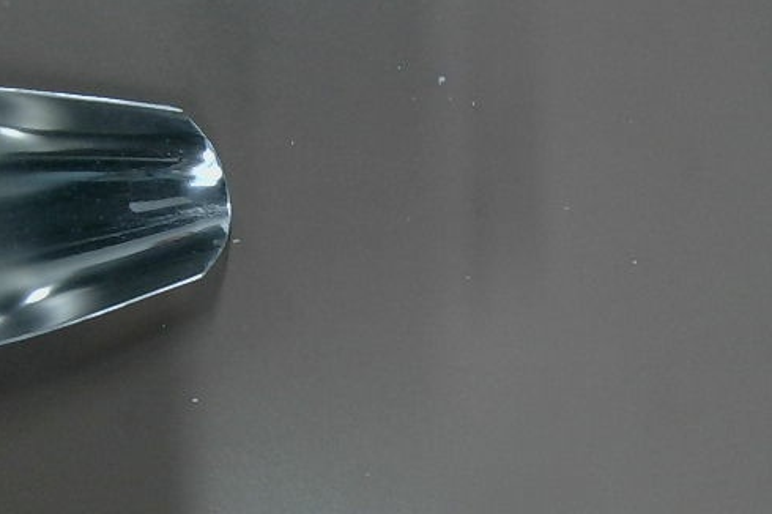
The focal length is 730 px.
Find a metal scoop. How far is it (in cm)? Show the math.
Pixel: (30, 213)
Opposite edges: (48, 93), (48, 330)
Size in the image = 330 - 93 = 237 px
True size ~ 9.2 cm
Distance = focal length * true size / size in the image = 730 * 9.2 / 237 = 28.3 cm
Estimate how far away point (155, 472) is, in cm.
32.0
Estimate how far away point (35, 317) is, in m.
0.288
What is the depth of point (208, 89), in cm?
31.3
